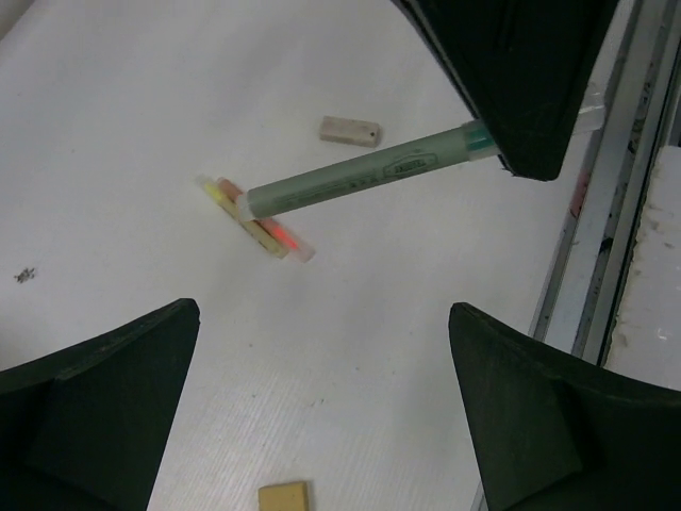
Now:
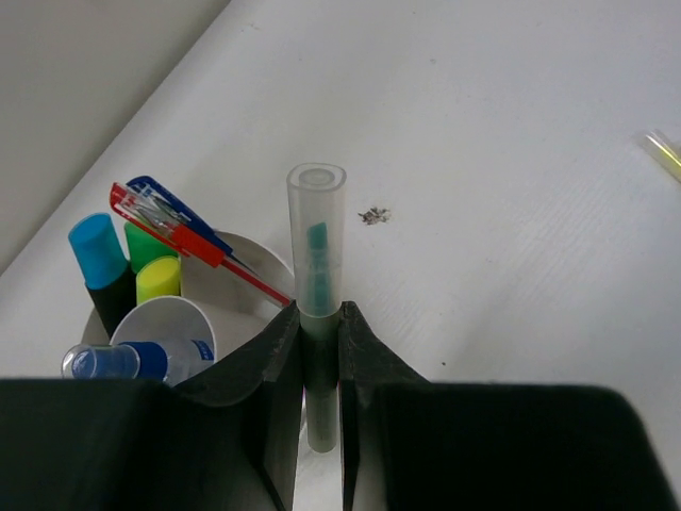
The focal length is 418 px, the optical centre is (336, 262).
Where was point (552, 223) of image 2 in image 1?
[143, 252]
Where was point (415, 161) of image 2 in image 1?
[56, 227]
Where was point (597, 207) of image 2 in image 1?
[171, 234]
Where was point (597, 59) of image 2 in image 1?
[175, 132]
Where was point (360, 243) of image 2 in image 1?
[13, 298]
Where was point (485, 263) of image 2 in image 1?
[99, 292]
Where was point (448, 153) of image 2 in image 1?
[78, 217]
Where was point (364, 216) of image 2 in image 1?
[18, 277]
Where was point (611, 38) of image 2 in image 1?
[184, 118]
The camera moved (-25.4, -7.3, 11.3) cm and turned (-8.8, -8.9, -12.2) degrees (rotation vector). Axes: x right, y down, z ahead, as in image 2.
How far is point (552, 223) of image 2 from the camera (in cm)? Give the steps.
Match in image 1: (143, 252)
Lens distortion: small
With the camera's turn undone = (143, 252) rotated by (8.8, 8.9, 12.2) degrees = (226, 157)
Parallax in x = 226 - 552 = -326 px
Pixels from centre = 226 - 336 = -110 px
Depth = (focal length * move right - pixels from centre * move ahead) / parallax = (418 * (-25.4) - (-110) * 11.3) / (-326) = (-10617.2 - (-1243)) / (-326) = -9374.2 / (-326) = 28.8 cm
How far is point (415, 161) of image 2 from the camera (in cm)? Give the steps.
Match in image 1: (56, 227)
Lens distortion: small
With the camera's turn undone = (56, 227) rotated by (8.8, 8.9, 12.2) degrees = (153, 118)
Parallax in x = 153 - 415 = -262 px
Pixels from centre = 153 - 336 = -183 px
Depth = (focal length * move right - pixels from centre * move ahead) / parallax = (418 * (-25.4) - (-183) * 11.3) / (-262) = (-10617.2 - (-2067.9)) / (-262) = -8549.3 / (-262) = 32.6 cm
